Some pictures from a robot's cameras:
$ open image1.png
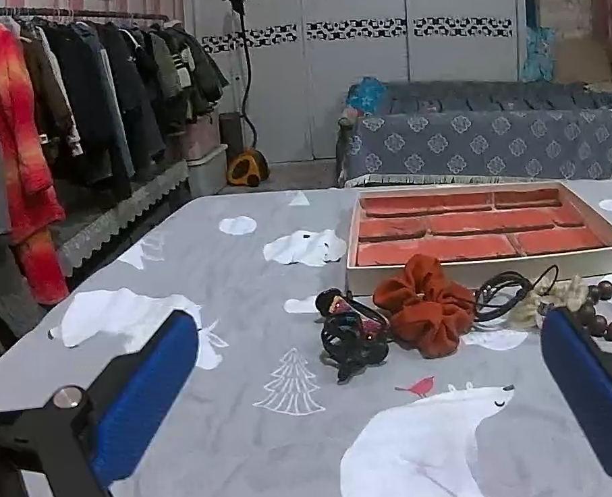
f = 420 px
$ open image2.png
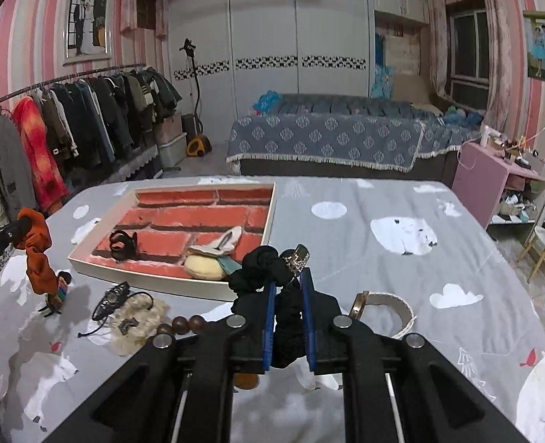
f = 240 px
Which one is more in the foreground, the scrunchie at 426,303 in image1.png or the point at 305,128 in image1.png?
The scrunchie at 426,303 in image1.png.

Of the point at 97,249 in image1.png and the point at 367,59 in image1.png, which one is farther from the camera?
The point at 367,59 in image1.png.

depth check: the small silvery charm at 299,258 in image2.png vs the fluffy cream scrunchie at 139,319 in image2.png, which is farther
The fluffy cream scrunchie.

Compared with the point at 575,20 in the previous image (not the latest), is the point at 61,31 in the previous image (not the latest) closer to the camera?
Yes.

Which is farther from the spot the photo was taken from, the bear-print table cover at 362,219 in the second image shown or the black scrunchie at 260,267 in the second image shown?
The bear-print table cover.

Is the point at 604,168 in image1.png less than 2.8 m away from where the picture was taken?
Yes.

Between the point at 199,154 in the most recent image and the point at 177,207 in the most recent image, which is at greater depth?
The point at 199,154 in the most recent image.

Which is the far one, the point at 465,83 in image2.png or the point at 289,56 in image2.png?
The point at 289,56 in image2.png.

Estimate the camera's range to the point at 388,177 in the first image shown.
About 1.7 m.

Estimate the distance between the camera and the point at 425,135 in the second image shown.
About 1.3 m.

